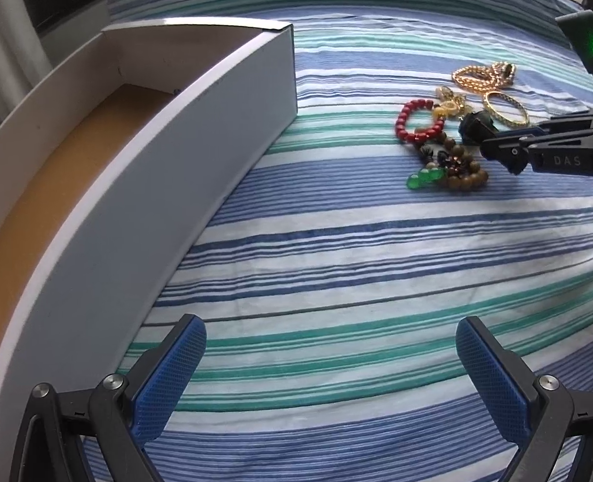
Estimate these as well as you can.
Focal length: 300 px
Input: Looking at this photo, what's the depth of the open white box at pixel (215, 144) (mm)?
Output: 196 mm
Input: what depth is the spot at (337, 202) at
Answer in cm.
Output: 23.3 cm
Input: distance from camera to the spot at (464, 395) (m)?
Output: 0.157 m
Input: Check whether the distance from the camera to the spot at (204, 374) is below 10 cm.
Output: Nope
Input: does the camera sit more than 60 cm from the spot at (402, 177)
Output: Nope
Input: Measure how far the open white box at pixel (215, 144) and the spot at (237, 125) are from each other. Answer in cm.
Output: 2.4 cm
